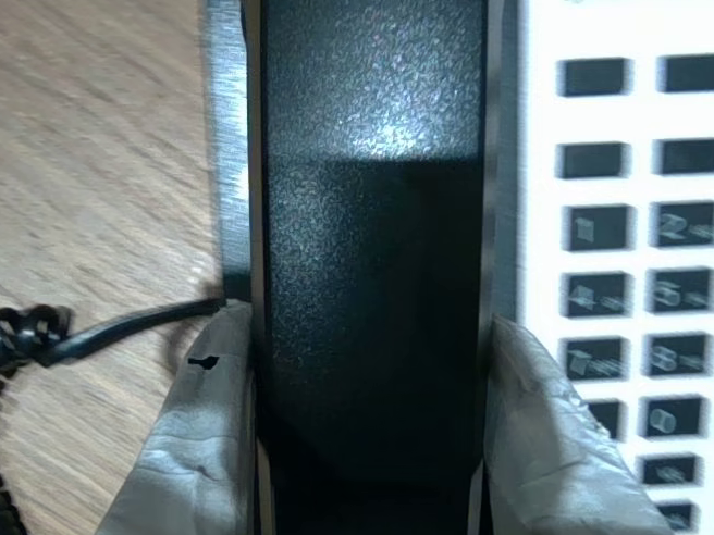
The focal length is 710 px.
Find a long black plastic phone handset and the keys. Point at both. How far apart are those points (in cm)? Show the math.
Long black plastic phone handset: at (369, 236), depth ≈ 11.7 cm
Keys: at (690, 293), depth ≈ 17.1 cm
Difference in the image plane ≈ 8.3 cm
Depth difference = 17.1 − 11.7 = 5.4 cm
Total distance = √(difference in the image plane² + depth difference²) = √(8.3² + 5.4²) = 9.9 cm
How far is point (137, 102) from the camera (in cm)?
20.4
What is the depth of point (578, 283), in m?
0.169
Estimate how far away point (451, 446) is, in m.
0.123
